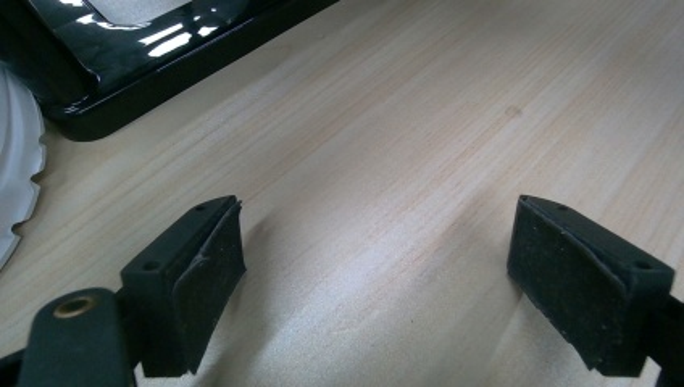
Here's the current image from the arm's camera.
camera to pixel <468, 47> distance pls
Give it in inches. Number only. 5.8
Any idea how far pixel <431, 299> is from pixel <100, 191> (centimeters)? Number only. 11.0
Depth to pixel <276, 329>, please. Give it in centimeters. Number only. 9.5
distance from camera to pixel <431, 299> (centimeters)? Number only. 9.9
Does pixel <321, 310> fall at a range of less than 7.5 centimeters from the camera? no
